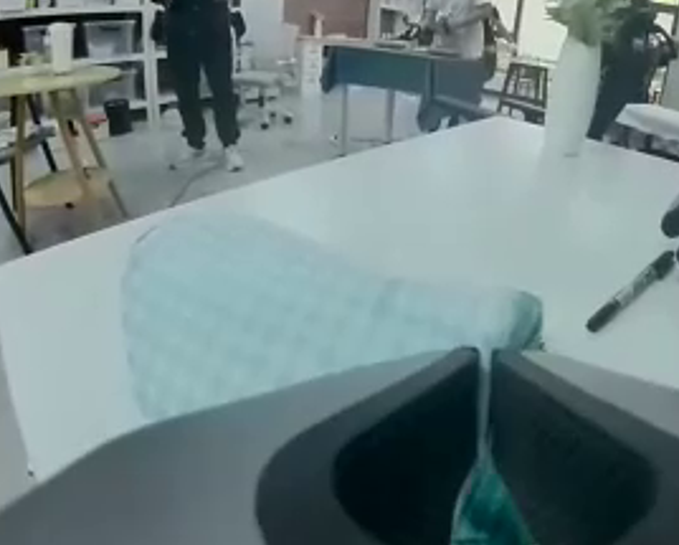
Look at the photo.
| the spot at 566,168 distance from the spot at 500,188 (cm) | 14 |
| 3D dist the spot at 155,87 to the spot at 376,57 (cm) | 241 |
| the spot at 566,168 camera depth (cm) | 44 |
| the spot at 155,87 vs the spot at 449,64 closest | spot at 449,64 |
